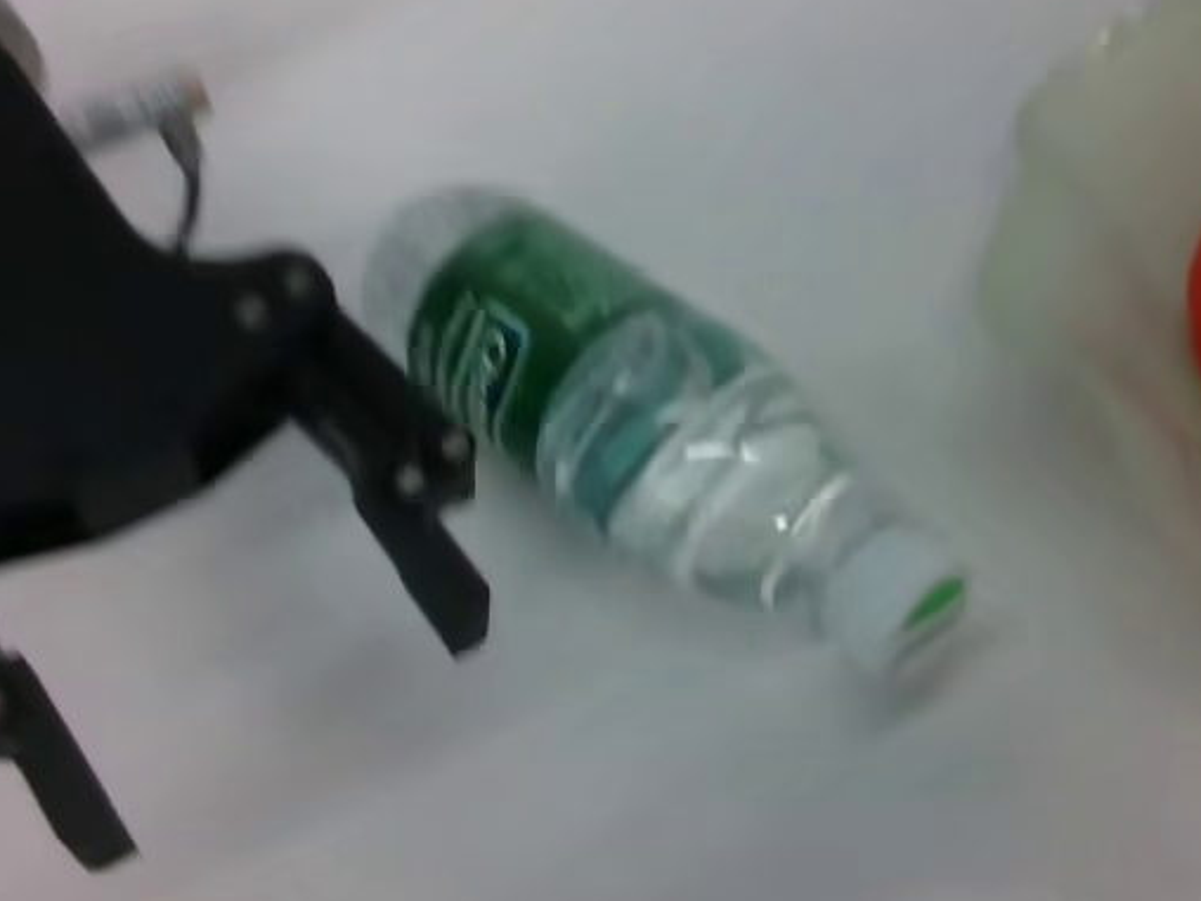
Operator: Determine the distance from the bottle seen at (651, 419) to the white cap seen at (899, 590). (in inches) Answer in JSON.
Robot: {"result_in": 2.7}
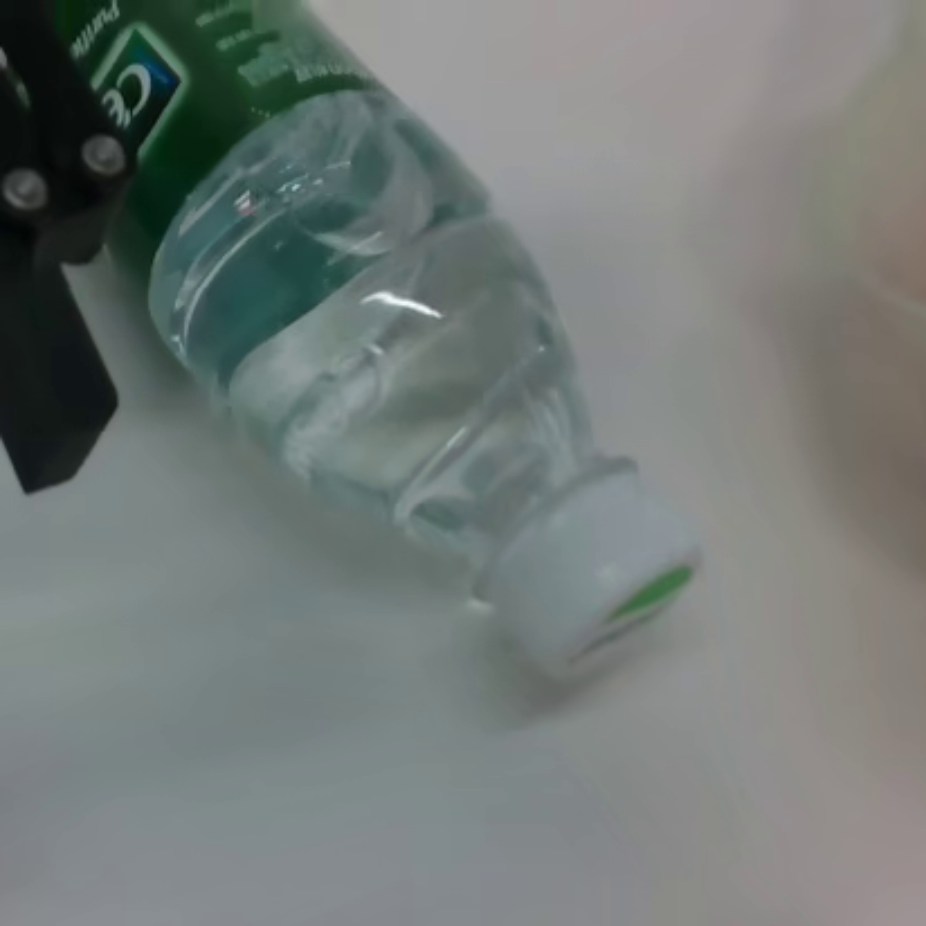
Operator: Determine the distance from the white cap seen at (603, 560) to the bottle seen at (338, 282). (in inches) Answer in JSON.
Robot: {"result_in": 2.4}
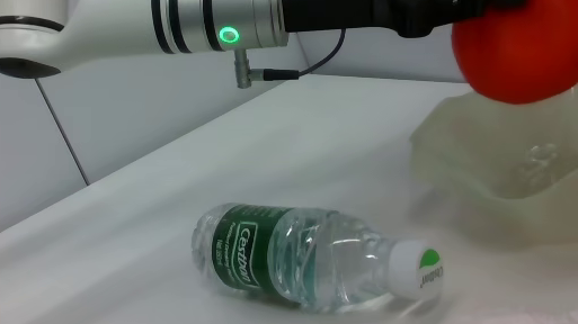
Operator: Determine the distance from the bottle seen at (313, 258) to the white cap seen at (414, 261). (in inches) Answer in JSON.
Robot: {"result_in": 2.4}
